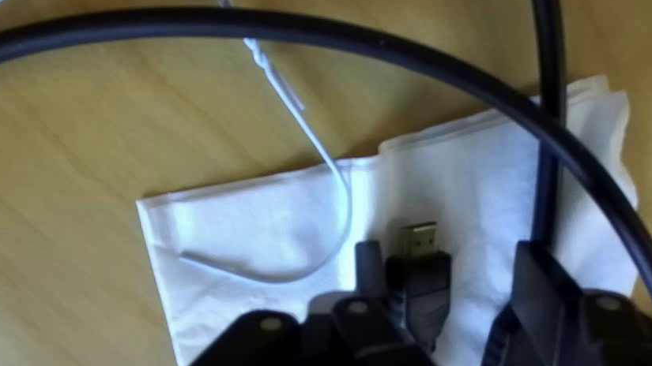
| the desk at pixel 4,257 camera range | 16.9 centimetres |
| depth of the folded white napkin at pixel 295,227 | 17.4 centimetres |
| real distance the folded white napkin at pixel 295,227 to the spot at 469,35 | 7.6 centimetres |
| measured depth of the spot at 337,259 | 17.7 centimetres |
